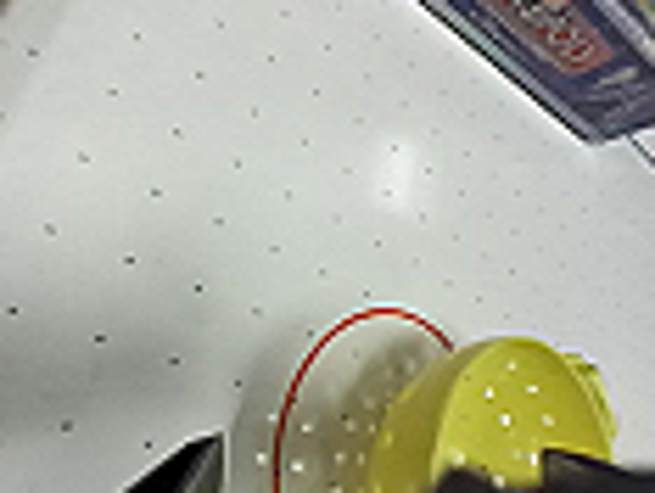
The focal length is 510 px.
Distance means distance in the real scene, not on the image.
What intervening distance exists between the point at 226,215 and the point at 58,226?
58 mm

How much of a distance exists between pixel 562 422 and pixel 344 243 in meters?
0.119

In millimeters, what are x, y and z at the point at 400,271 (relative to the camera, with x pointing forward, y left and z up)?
(239, -33, -12)

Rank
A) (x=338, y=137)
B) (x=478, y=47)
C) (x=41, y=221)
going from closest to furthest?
(x=41, y=221), (x=338, y=137), (x=478, y=47)

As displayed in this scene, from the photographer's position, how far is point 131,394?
15.3cm

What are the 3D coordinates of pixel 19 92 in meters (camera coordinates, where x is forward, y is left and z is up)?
(0.146, 0.093, 0.046)

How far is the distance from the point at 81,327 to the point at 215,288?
0.047m

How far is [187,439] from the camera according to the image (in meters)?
0.162

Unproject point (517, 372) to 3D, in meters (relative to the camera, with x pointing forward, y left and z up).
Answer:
(0.219, -0.079, -0.053)

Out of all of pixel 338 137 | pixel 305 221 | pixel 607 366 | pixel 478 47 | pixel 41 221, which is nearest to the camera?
pixel 41 221

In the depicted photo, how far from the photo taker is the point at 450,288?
260 mm

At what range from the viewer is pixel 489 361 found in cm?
21.7

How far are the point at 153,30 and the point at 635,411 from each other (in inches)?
15.06

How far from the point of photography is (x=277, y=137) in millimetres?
206

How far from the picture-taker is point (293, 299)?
19.8cm

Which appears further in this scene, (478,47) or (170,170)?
(478,47)

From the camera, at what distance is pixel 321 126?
0.730ft

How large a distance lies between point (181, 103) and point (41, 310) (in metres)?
0.086

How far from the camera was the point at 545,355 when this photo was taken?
0.206 meters

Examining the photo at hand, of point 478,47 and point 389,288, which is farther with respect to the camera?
point 478,47

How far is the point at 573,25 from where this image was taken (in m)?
0.285

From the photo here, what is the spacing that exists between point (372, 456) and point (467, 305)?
0.375ft

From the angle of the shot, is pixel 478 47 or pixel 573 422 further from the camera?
pixel 478 47
